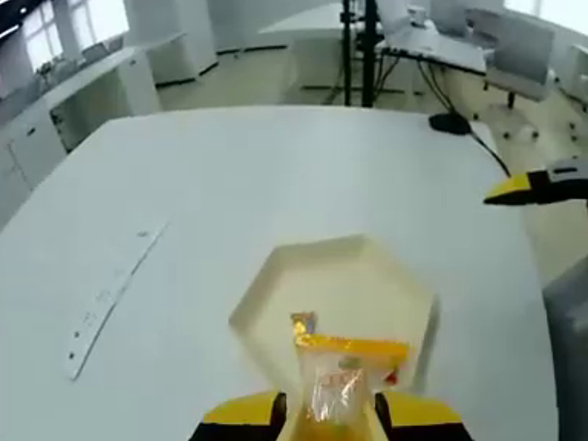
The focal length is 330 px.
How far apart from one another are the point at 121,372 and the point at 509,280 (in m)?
0.508

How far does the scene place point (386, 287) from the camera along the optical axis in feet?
1.200

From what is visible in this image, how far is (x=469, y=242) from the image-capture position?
40.5 cm

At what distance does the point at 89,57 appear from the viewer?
10.940ft

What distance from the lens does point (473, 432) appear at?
227mm

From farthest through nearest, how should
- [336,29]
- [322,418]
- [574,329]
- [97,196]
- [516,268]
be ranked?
1. [336,29]
2. [97,196]
3. [516,268]
4. [574,329]
5. [322,418]

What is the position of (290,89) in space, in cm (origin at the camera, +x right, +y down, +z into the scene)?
(-5.8, -127.9, 298.4)

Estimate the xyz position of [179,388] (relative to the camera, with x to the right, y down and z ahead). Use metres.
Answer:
(-0.131, 0.179, 0.307)

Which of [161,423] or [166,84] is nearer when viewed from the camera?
[161,423]

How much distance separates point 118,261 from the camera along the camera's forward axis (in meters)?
0.467

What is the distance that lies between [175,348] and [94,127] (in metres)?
3.266

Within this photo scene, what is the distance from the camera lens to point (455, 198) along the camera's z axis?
0.477 meters

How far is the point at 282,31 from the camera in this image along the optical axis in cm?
191.4

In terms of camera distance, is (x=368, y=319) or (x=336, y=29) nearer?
(x=368, y=319)

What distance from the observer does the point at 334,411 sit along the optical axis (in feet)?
0.350

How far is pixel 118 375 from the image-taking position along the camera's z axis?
322mm

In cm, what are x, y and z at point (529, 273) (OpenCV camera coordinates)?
(31.7, 6.4, 35.1)

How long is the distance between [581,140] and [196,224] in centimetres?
323.9

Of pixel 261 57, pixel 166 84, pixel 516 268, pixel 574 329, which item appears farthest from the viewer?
pixel 261 57

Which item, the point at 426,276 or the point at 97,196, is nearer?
the point at 426,276

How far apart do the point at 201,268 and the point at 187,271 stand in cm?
2.1

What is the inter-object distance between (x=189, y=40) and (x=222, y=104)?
5.003ft

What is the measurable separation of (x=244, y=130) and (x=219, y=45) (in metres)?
4.568
